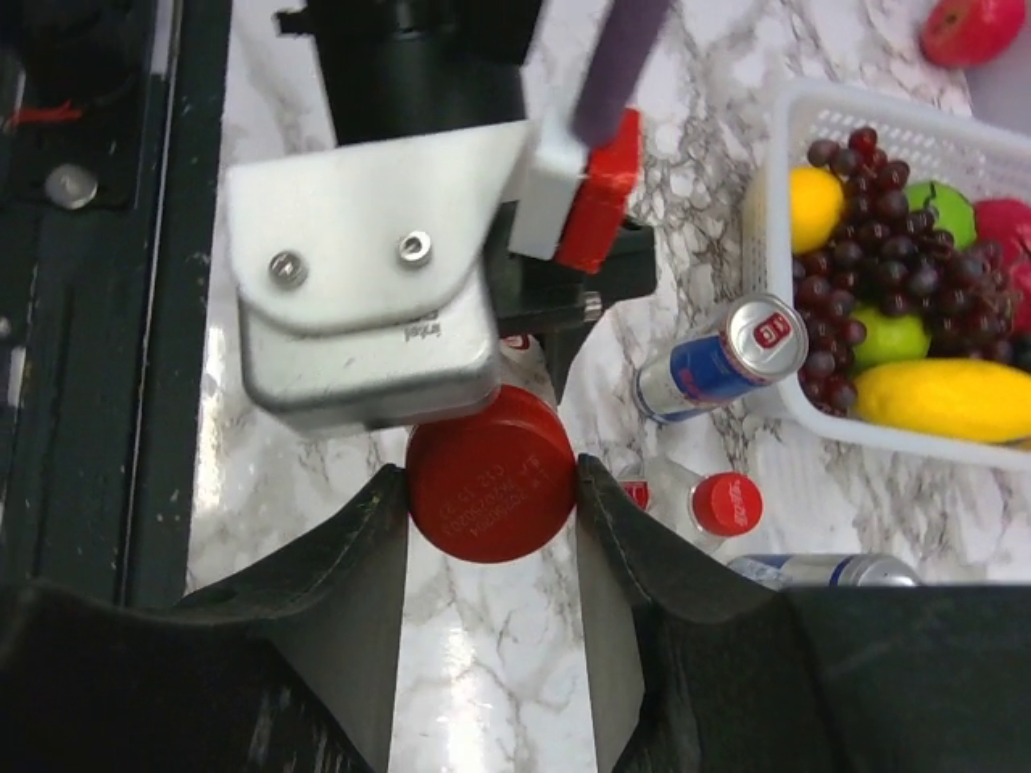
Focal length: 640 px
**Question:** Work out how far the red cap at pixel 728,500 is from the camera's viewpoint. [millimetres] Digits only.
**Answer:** 295

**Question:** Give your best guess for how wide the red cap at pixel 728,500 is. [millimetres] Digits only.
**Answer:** 33

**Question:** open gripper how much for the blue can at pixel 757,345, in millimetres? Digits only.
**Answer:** 47

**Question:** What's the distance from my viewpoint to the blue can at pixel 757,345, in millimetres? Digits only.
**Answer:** 351

